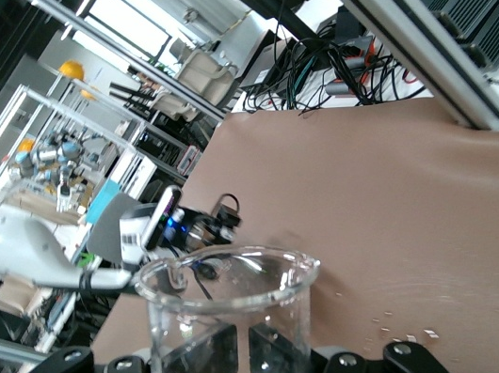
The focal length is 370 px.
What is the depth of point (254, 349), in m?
0.099
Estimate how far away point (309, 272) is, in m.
0.115
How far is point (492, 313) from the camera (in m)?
0.350
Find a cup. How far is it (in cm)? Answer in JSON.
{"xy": [228, 307], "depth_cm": 9.7}
